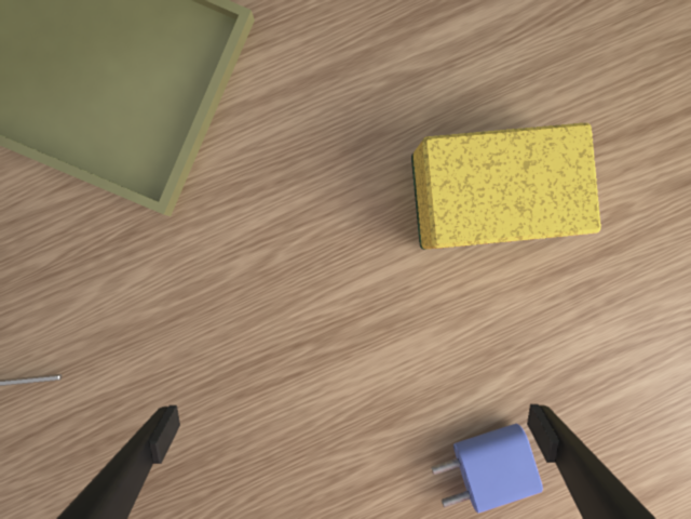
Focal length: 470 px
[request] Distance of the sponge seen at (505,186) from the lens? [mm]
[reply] 233 mm
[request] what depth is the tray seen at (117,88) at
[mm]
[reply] 262 mm
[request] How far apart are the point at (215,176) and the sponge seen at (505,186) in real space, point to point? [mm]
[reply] 157 mm
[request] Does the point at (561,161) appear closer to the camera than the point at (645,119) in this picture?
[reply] yes
